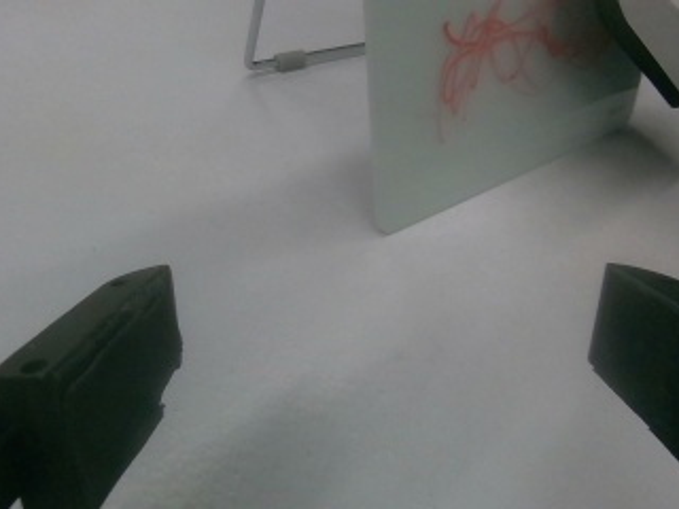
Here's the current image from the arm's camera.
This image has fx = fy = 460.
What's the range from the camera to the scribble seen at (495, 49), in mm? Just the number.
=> 192
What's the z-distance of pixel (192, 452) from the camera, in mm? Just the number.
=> 128
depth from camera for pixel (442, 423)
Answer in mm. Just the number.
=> 144
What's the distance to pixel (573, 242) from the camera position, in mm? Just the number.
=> 210
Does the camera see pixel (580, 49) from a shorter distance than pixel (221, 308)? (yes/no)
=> no
